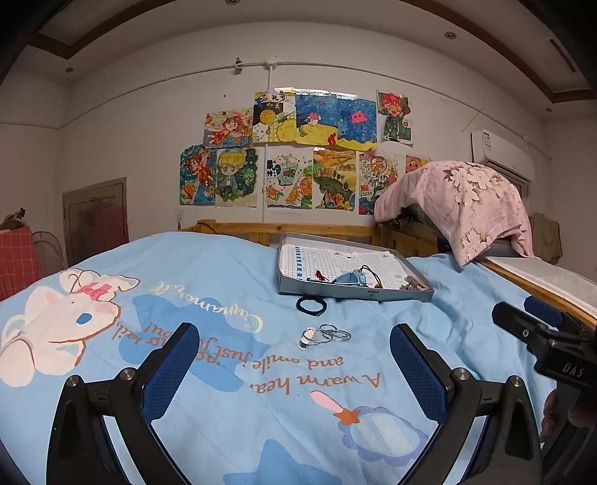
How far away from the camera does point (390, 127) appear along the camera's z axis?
1.18 meters

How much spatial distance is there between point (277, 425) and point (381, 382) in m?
0.13

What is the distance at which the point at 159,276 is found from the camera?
35.7 centimetres

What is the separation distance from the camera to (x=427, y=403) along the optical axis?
6.2cm

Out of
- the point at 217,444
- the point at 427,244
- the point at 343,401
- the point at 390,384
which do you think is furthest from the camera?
the point at 427,244

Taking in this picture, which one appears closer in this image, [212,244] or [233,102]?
[212,244]

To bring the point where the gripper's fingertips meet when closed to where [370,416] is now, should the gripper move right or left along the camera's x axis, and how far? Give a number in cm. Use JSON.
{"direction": "right", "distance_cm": 6.7}

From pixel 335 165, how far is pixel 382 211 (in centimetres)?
38.5

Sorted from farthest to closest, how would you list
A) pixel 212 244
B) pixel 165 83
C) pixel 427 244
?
pixel 165 83, pixel 427 244, pixel 212 244

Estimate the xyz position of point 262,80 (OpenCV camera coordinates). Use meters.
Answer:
(-0.199, -1.112, 1.093)

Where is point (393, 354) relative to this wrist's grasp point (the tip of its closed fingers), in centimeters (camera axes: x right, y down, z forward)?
(4.9, 1.2, -2.9)

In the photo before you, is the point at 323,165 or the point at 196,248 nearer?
the point at 196,248

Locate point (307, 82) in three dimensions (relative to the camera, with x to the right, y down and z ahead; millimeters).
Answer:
(78, -1093, 1101)

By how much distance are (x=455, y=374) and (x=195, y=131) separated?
1.54 meters

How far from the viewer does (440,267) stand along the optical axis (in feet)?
1.82

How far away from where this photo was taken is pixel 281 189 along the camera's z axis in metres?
1.28

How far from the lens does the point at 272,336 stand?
321 millimetres

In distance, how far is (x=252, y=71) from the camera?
42.19 inches

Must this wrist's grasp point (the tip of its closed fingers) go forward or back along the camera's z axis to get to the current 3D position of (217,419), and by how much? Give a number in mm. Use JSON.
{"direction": "forward", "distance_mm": 28}

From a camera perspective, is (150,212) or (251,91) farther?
(150,212)

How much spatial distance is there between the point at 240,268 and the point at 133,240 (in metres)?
1.38

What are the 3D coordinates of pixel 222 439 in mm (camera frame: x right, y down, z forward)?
(-59, 146, 138)

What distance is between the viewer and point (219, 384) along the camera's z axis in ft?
0.67

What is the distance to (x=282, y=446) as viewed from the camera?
13.6 cm

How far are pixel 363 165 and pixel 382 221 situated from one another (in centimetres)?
37.3

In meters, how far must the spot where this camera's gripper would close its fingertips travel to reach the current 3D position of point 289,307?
0.27

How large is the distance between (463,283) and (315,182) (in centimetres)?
100.6
